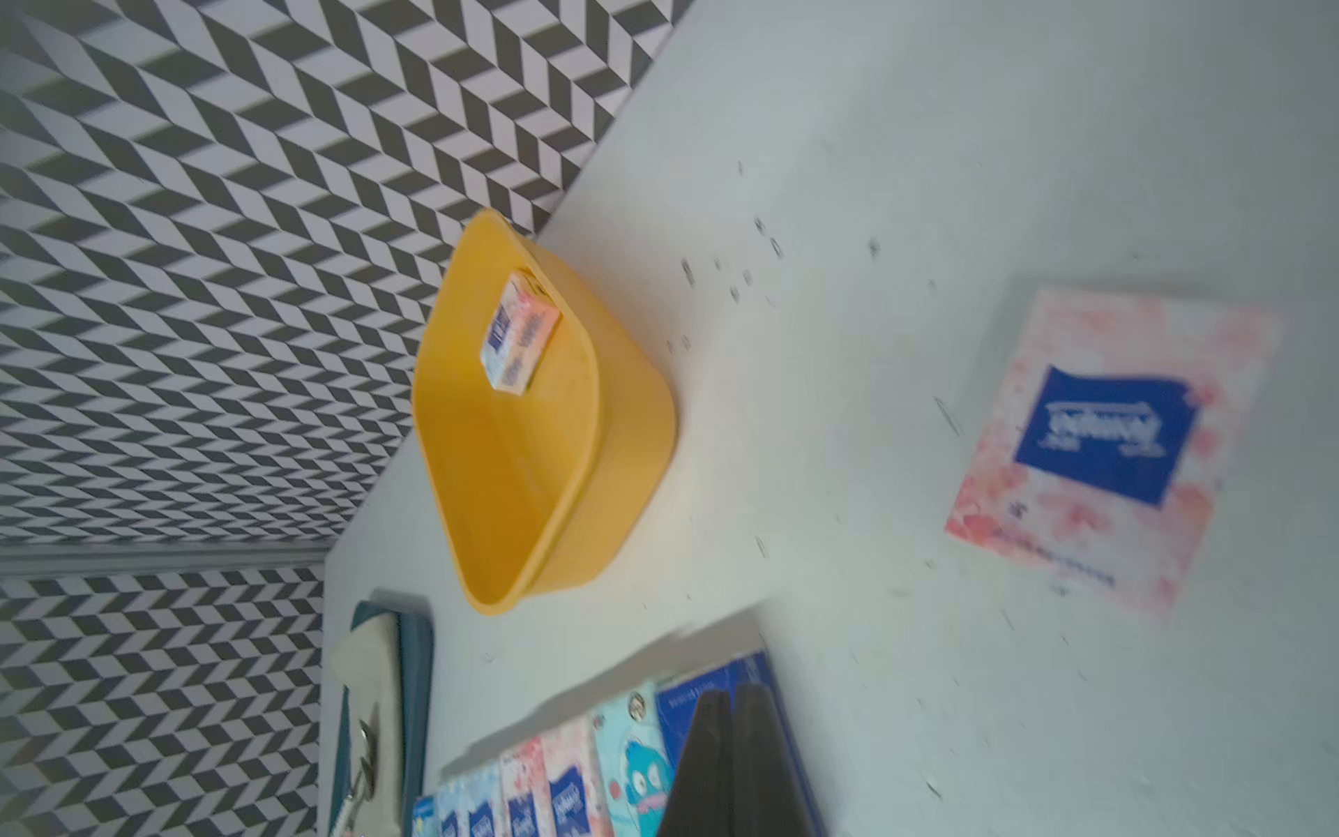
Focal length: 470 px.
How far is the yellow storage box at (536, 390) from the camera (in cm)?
29.2
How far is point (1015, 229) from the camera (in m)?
0.165
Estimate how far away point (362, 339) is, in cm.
46.7
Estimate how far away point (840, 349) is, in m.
0.201
